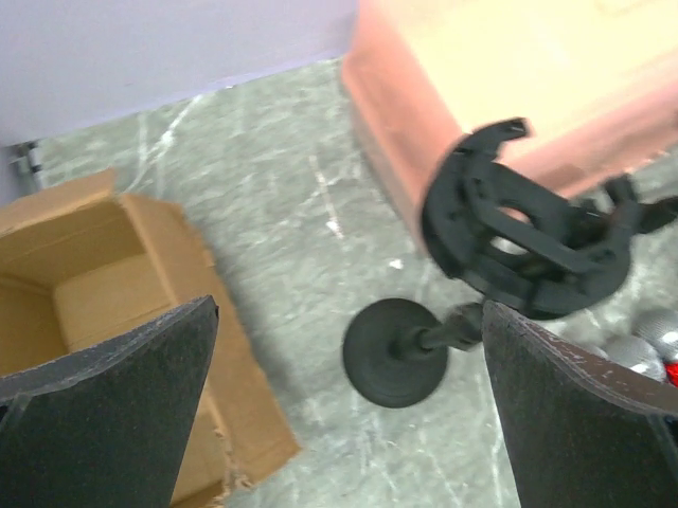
- Which is nearer in depth, the spot at pixel (126, 449) or the spot at pixel (39, 52)?
- The spot at pixel (126, 449) is closer.
- From this vantage point, how far off is the spot at pixel (132, 161)?
- About 21 inches from the camera.
- Who's closer to the camera, the spot at pixel (524, 239) or the spot at pixel (94, 340)?
- Pretty sure it's the spot at pixel (524, 239).
- Any idea how far the spot at pixel (94, 340) is from the spot at pixel (126, 449)?
- I'd say 16 inches.
- Could you estimate how far the spot at pixel (148, 303) is from the camera?
- It's about 19 inches away.
- Please give distance of the spot at pixel (132, 161) from the spot at pixel (185, 327).
- The distance is about 18 inches.
